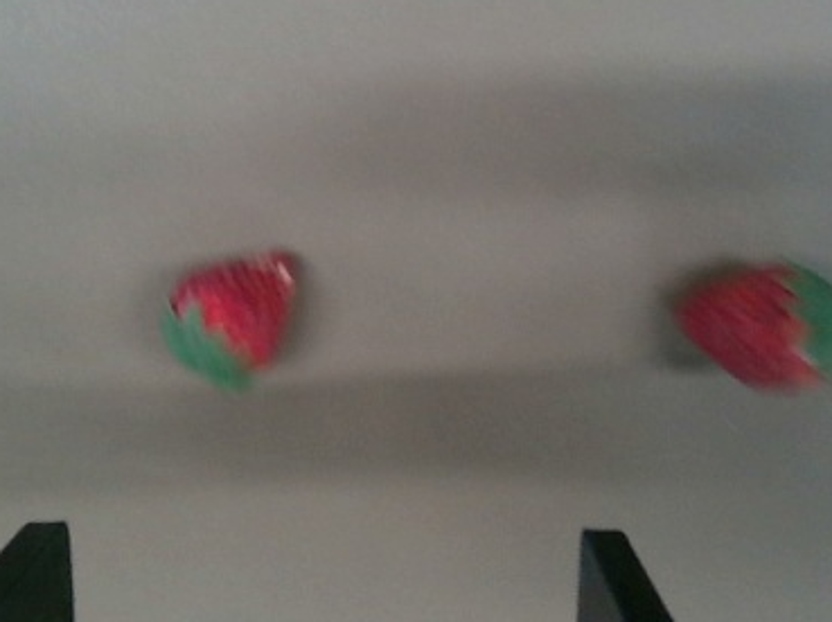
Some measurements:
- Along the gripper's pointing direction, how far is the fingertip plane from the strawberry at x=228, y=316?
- ~55 mm
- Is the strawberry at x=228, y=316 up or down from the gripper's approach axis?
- up
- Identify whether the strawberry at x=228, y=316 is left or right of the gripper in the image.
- left
